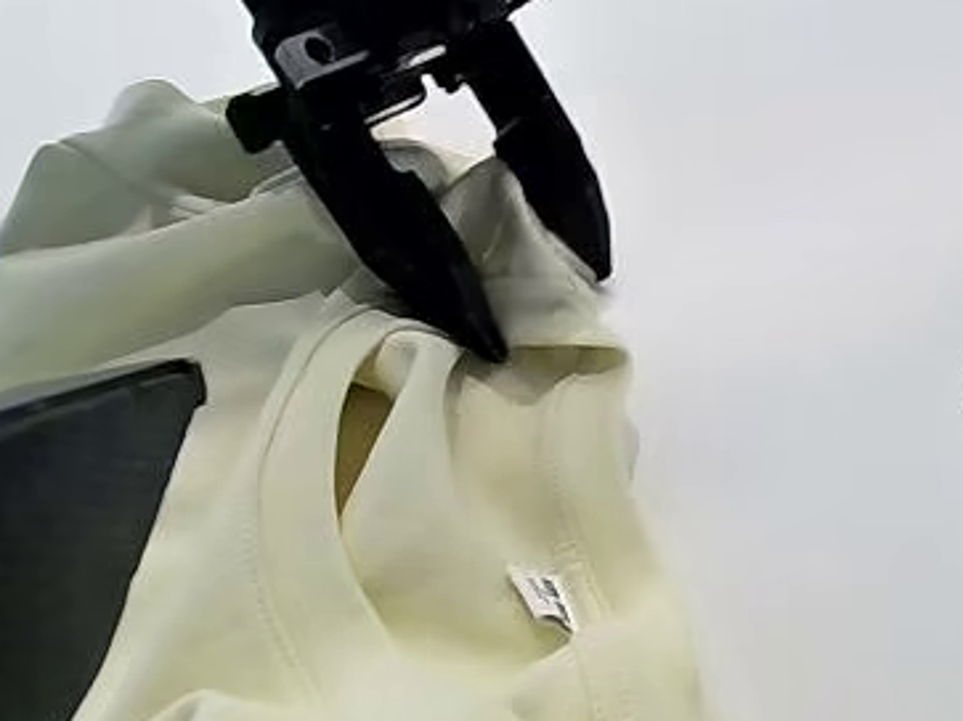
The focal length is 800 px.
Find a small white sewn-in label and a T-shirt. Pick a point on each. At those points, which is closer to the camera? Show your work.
Small white sewn-in label: at (539, 589), depth ≈ 17.6 cm
T-shirt: at (399, 690), depth ≈ 15.2 cm
Depths: 15.2 < 17.6
Closer: T-shirt
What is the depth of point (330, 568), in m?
0.167
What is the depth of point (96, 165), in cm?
22.6
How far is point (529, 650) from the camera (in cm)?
17.1
